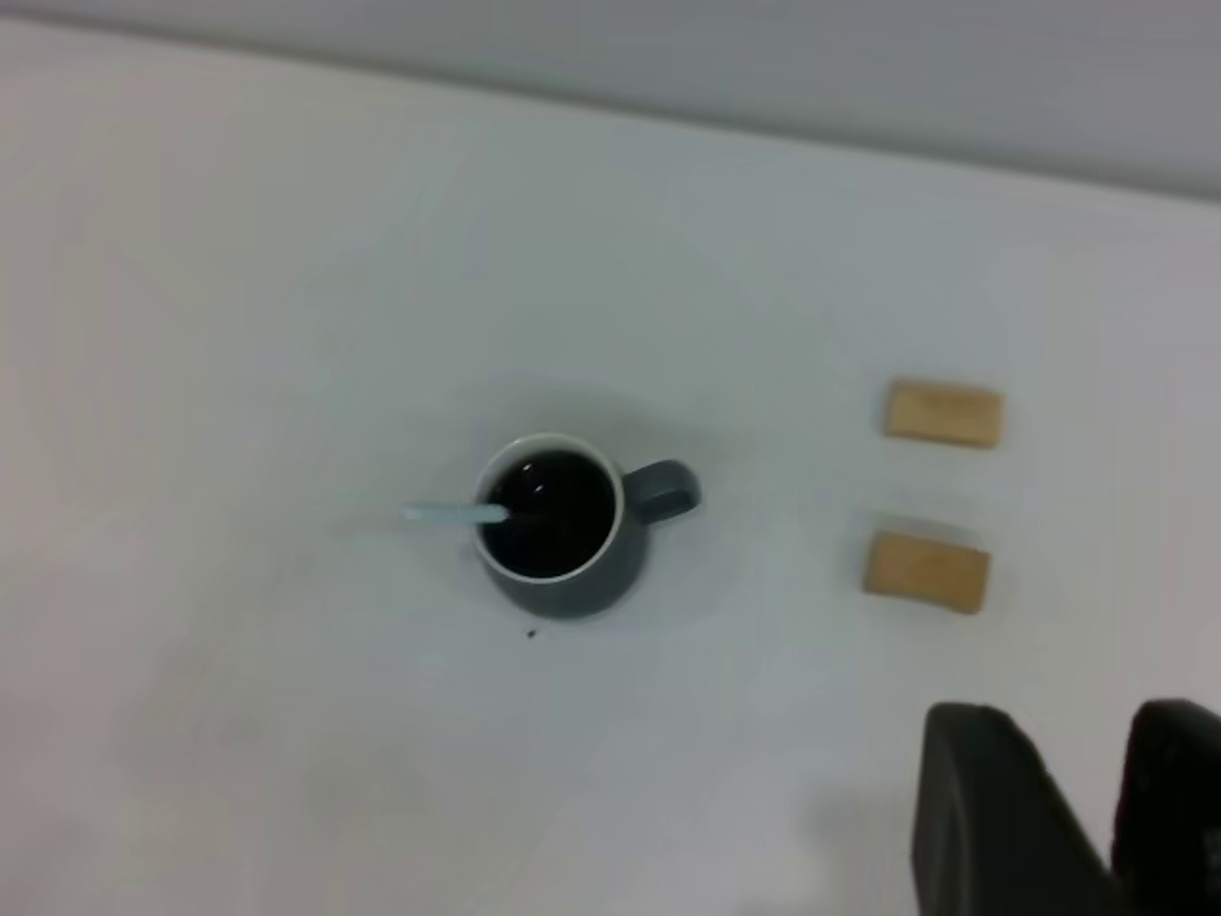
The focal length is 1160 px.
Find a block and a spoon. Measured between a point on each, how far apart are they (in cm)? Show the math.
Block: at (909, 567), depth ≈ 62.6 cm
Spoon: at (451, 514), depth ≈ 60.0 cm
Difference in the image plane ≈ 24.5 cm
Depth difference = 62.6 − 60.0 = 2.6 cm
Total distance = √(difference in the image plane² + depth difference²) = √(24.5² + 2.6²) = 24.6 cm
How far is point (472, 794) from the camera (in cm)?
64.8
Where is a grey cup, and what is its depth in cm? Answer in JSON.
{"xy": [659, 491], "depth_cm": 61.8}
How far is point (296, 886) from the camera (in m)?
0.645
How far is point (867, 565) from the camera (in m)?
0.657
